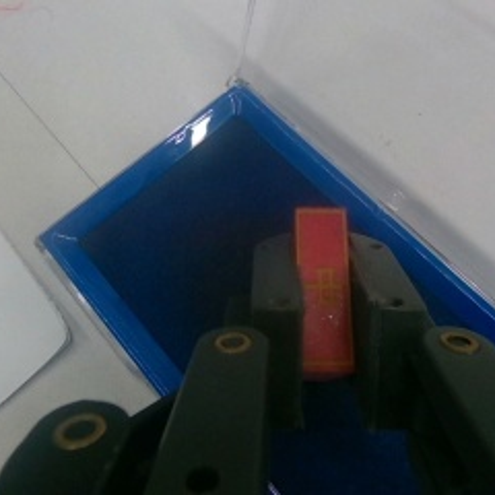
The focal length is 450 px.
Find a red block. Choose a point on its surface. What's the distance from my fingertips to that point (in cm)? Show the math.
Where the fingertips would meet: at (313, 273), depth ~ 11.2 cm
Red block: at (322, 225), depth ~ 9.6 cm
Ahead = object depth - fingertip depth = 9.6 - 11.2 = -1.6 cm
Right of the fingertips ~ 0.1 cm
Down from the fingertips ~ -1.1 cm
Total distance = sqrt(ahead**2 + right**2 + down**2) = sqrt((-1.6)**2 + 0.1**2 + (-1.1)**2) = 1.9 cm
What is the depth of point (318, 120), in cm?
16.5
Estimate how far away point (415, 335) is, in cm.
7.5
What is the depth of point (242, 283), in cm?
12.9
